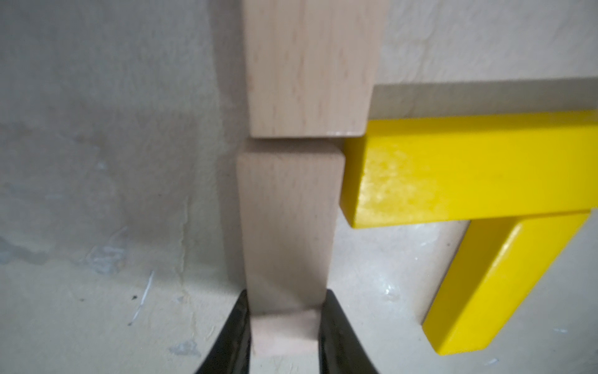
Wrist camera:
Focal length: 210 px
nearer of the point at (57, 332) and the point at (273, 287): the point at (273, 287)
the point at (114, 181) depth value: 66 millimeters
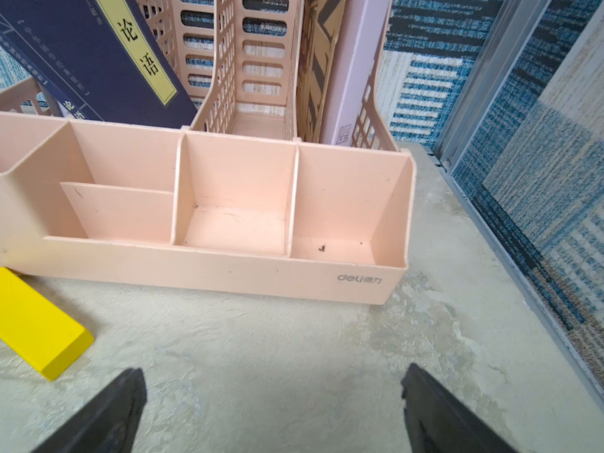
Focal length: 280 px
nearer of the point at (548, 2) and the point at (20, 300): the point at (20, 300)
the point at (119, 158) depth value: 199 millimeters
